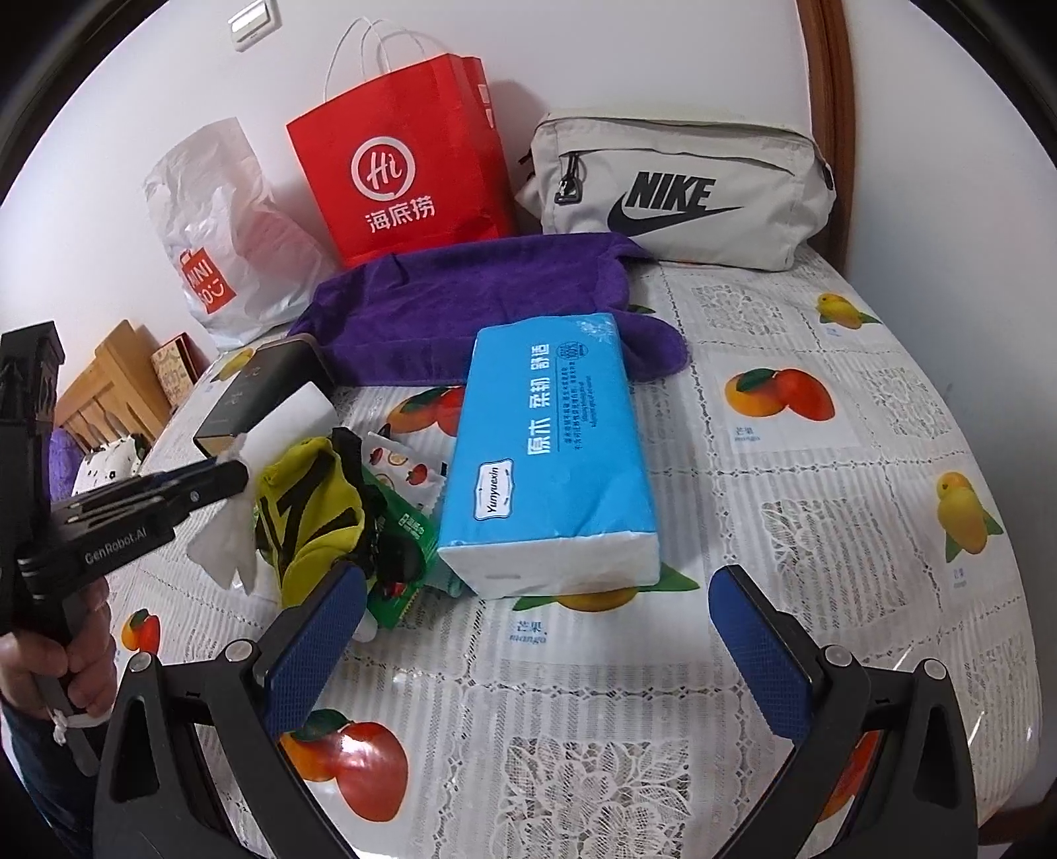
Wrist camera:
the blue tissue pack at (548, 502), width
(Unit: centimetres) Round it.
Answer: 8 cm.
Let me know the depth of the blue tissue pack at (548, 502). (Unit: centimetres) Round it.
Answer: 16 cm.
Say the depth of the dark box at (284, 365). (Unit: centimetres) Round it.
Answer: 28 cm.
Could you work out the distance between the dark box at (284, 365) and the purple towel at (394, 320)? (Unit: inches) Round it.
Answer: 6 in.
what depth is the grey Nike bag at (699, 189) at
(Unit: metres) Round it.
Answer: 0.33 m.
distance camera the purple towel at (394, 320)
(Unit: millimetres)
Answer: 394 mm.
